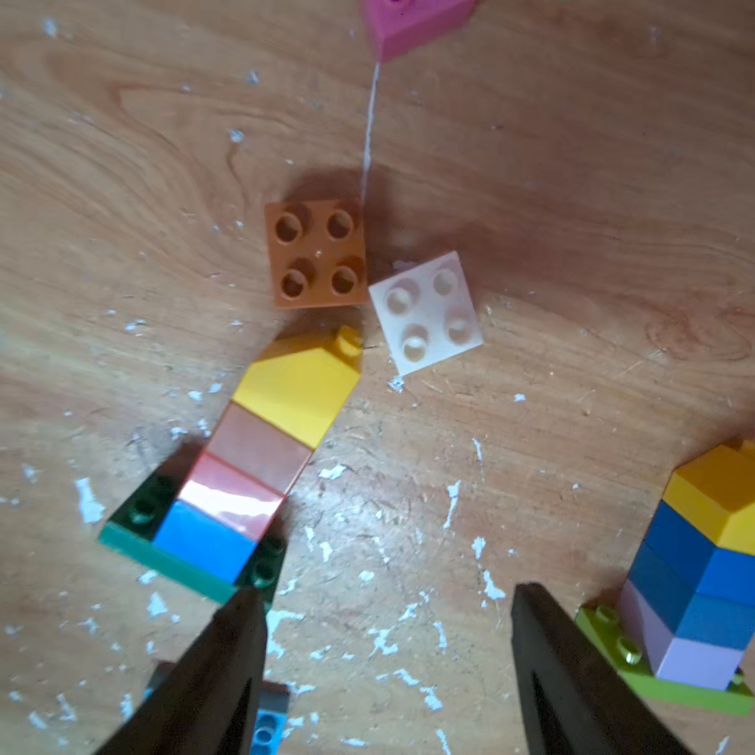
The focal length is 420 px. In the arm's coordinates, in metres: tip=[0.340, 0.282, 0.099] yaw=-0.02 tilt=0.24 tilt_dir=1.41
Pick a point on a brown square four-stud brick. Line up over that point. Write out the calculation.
Brown square four-stud brick: at (317, 255)
Spot straight below the gripper: (384, 449)
Error right in the image ≈ -0.022 m
Error up in the image ≈ 0.074 m
Image right, in the arm's axes = (cos(yaw), sin(yaw)) = (cos(-0.02), sin(-0.02)) = (1.000, -0.020)
Image up, in the arm's axes = (-sin(yaw), cos(yaw)) = (0.020, 1.000)
Move = error right · image right + error up · image up = -0.022 · (1.000, -0.020) + 0.074 · (0.020, 1.000) = (-0.021, 0.074) m
New position = tip + move = (0.340, 0.282) + (-0.021, 0.074) = (0.319, 0.356) m
Length of the move = √((-0.021)² + 0.074²) = 0.077 m
Lined up to begin with (within 0.02 m)? 0.077 ≥ 0.02, so no
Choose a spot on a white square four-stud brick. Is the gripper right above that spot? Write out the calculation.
White square four-stud brick: at (426, 311)
Spot straight below the gripper: (384, 449)
Error right in the image ≈ 0.014 m
Error up in the image ≈ 0.056 m
Image right, in the arm's axes = (cos(yaw), sin(yaw)) = (cos(-0.02), sin(-0.02)) = (1.000, -0.020)
Image up, in the arm's axes = (-sin(yaw), cos(yaw)) = (0.020, 1.000)
Move = error right · image right + error up · image up = 0.014 · (1.000, -0.020) + 0.056 · (0.020, 1.000) = (0.015, 0.056) m
New position = tip + move = (0.340, 0.282) + (0.015, 0.056) = (0.355, 0.338) m
Length of the move = √(0.015² + 0.056²) = 0.058 m
Lined up (within 0.02 m)? 0.058 ≥ 0.02, so no
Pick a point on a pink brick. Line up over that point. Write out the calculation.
Pink brick: at (413, 27)
Spot straight below the gripper: (384, 449)
Error right in the image ≈ 0.008 m
Error up in the image ≈ 0.135 m
Image right, in the arm's axes = (cos(yaw), sin(yaw)) = (cos(-0.02), sin(-0.02)) = (1.000, -0.020)
Image up, in the arm's axes = (-sin(yaw), cos(yaw)) = (0.020, 1.000)
Move = error right · image right + error up · image up = 0.008 · (1.000, -0.020) + 0.135 · (0.020, 1.000) = (0.011, 0.135) m
New position = tip + move = (0.340, 0.282) + (0.011, 0.135) = (0.351, 0.417) m
Length of the move = √(0.011² + 0.135²) = 0.135 m
Lined up to begin with (within 0.02 m)? 0.135 ≥ 0.02, so no
